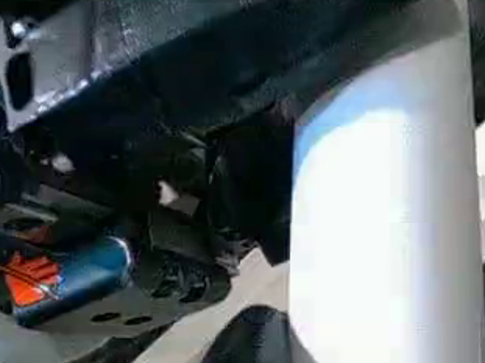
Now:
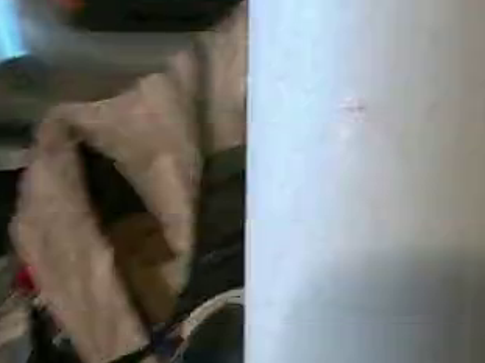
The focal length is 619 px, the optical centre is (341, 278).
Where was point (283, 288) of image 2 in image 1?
moved
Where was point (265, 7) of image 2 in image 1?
moved
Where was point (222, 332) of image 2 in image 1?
on the gripper
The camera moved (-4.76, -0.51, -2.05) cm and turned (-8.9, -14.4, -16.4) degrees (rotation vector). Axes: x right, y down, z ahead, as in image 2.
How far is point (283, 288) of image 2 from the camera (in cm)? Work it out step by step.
Match in image 1: it moved, so can't triangulate
Depth ≈ 6.9 cm
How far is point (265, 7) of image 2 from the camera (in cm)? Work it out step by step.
Match in image 1: it moved, so can't triangulate
Depth ≈ 7.0 cm
